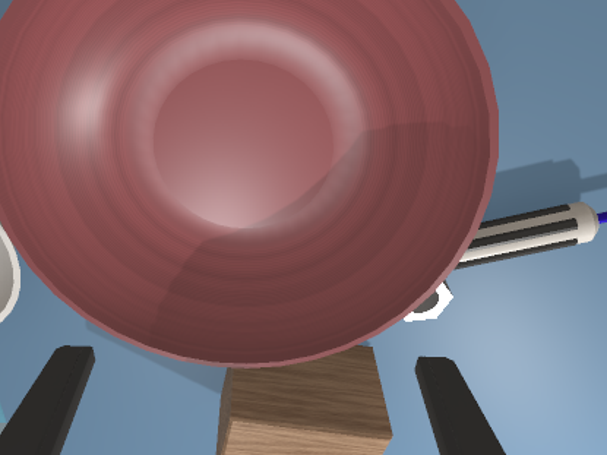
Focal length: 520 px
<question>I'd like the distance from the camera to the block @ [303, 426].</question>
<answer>231 mm</answer>
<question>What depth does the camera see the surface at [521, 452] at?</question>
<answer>351 mm</answer>
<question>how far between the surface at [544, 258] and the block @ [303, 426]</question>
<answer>142 mm</answer>
